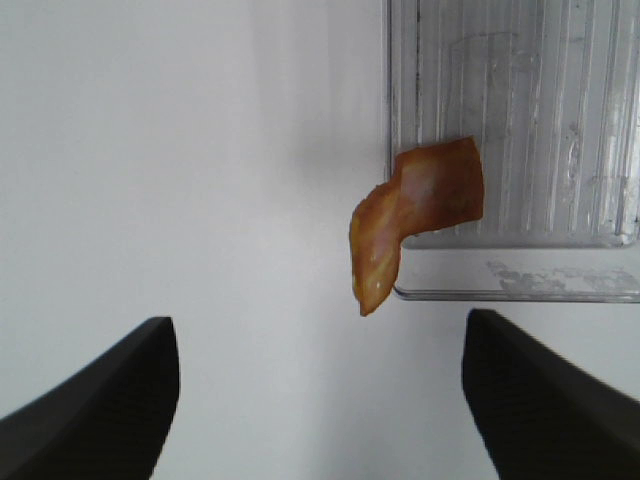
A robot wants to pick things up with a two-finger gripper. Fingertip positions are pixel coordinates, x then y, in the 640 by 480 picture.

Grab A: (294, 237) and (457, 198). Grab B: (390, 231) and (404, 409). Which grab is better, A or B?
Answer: A

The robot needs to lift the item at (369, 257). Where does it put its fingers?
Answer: [[309, 288], [447, 231]]

